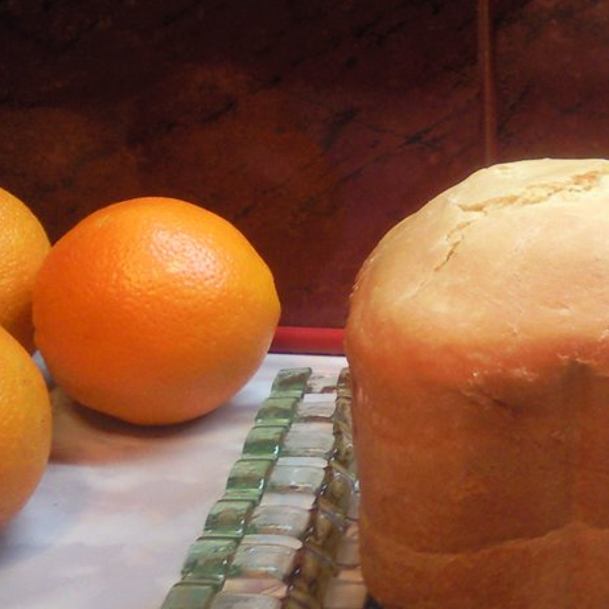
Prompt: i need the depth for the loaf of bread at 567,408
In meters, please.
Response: The distance between the lens and the loaf of bread at 567,408 is 0.528 meters.

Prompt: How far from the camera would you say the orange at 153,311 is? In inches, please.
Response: In camera coordinates, the orange at 153,311 has a depth of 25.4 inches.

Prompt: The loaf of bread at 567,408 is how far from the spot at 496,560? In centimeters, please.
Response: distance from the spot at 496,560 to the loaf of bread at 567,408 is roughly 5.3 centimeters

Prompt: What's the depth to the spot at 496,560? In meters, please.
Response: The spot at 496,560 has a depth from the camera of 0.544 meters.

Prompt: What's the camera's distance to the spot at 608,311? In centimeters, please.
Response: The spot at 608,311 lies at roughly 52.0 centimeters from the camera.

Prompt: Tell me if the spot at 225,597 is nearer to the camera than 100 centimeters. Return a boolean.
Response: True

